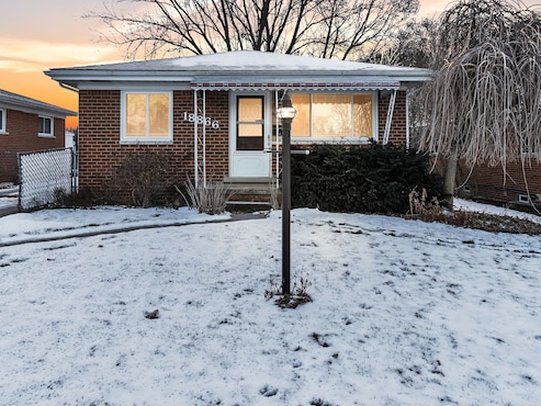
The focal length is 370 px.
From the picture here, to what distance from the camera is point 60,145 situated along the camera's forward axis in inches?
805

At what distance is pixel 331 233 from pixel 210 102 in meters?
5.45

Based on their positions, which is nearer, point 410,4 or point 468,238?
point 468,238

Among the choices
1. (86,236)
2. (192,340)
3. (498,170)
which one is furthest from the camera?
(498,170)

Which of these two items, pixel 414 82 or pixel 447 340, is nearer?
pixel 447 340

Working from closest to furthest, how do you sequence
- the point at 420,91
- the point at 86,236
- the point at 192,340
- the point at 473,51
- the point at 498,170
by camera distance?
the point at 192,340, the point at 86,236, the point at 473,51, the point at 420,91, the point at 498,170

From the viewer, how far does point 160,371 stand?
2.42 m

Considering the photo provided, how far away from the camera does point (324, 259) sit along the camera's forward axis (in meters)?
4.71

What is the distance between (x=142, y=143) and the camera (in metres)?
9.47

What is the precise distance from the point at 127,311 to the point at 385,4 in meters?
24.7

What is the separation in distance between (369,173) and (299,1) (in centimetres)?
1747

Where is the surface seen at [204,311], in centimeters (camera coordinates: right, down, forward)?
(-59, 95, 328)

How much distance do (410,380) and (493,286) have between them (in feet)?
6.97

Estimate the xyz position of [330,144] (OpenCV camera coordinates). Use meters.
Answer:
(1.48, -1.45, 9.19)

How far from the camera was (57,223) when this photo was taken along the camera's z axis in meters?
6.53

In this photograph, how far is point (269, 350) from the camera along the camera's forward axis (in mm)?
2715

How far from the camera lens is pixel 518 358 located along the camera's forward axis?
270cm

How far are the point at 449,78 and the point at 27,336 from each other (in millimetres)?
7587

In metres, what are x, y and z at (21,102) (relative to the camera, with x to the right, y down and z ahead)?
(-10.57, -4.26, 15.29)

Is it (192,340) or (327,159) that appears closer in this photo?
(192,340)

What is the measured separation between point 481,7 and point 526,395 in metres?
7.63

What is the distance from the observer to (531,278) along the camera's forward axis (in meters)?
4.26

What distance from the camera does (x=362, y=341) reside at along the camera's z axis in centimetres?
287
